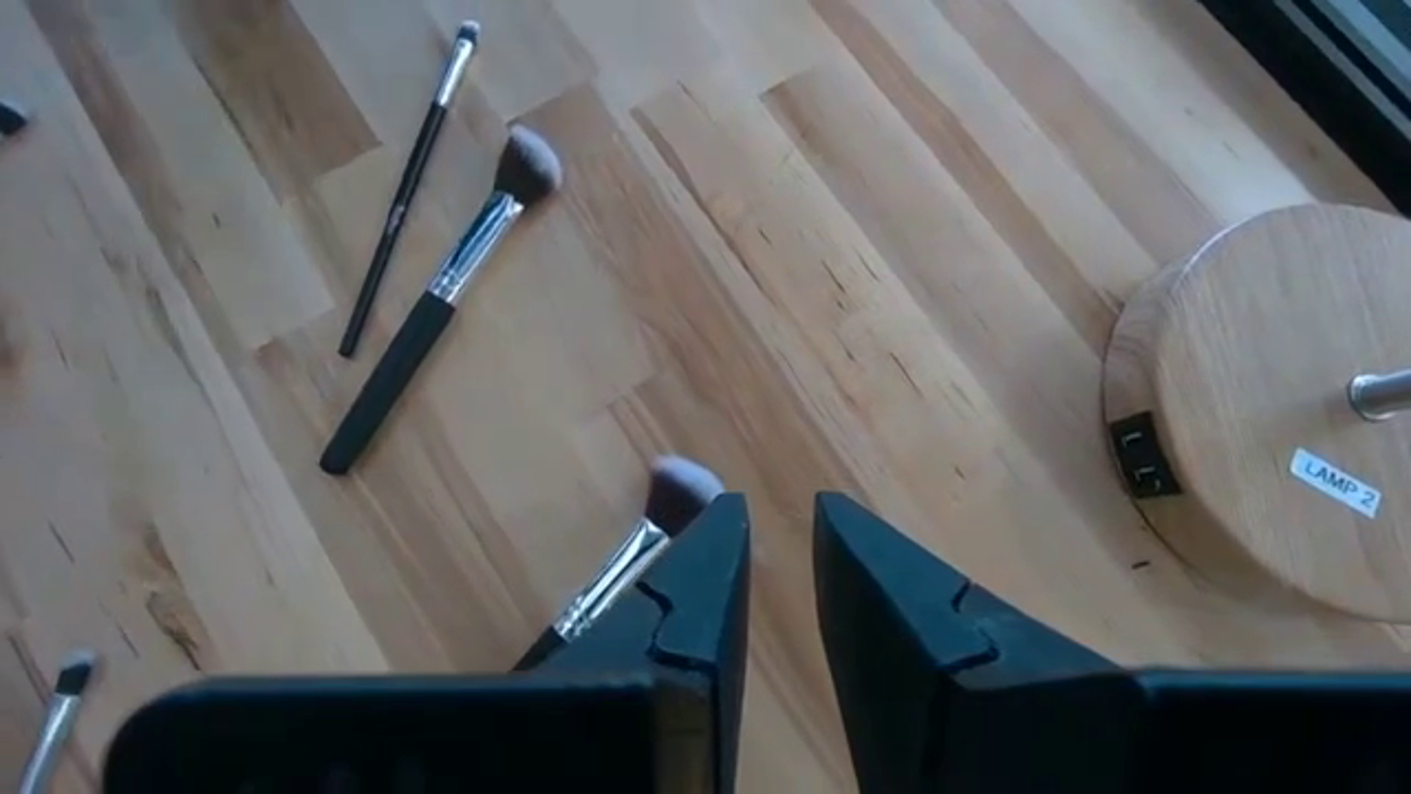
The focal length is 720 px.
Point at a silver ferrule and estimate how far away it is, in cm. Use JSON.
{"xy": [501, 210], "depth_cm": 26.0}
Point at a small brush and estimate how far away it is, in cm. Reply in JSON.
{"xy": [80, 662], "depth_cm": 22.7}
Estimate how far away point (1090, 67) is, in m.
0.290
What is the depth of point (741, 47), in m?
0.287
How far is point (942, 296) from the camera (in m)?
0.265
